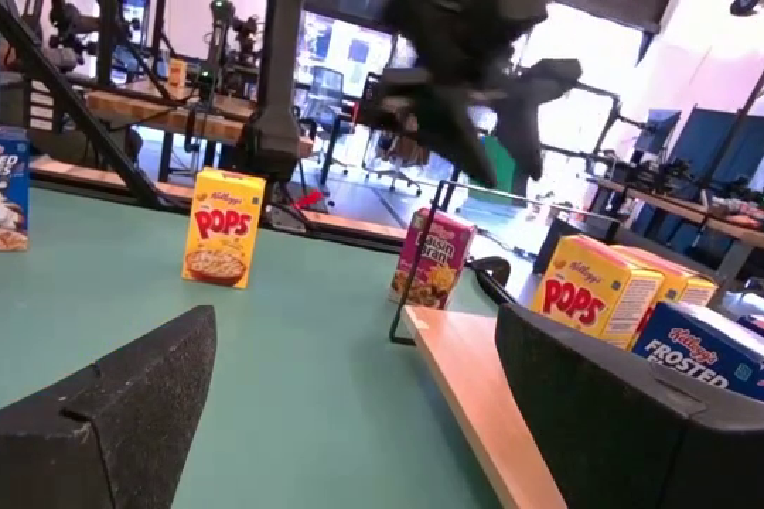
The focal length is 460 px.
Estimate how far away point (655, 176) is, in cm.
346.0
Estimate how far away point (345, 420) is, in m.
0.407
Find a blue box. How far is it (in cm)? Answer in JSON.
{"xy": [692, 340], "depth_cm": 27.6}
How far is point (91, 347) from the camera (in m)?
0.414
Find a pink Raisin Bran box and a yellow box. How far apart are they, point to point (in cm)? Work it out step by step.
Pink Raisin Bran box: at (450, 235), depth ≈ 58.0 cm
Yellow box: at (228, 198), depth ≈ 54.5 cm
Gap across the image ≈ 27.7 cm
Depth gap = 58.0 − 54.5 = 3.5 cm
Distance = √(gap across the image² + depth gap²) = √(27.7² + 3.5²) = 27.9 cm
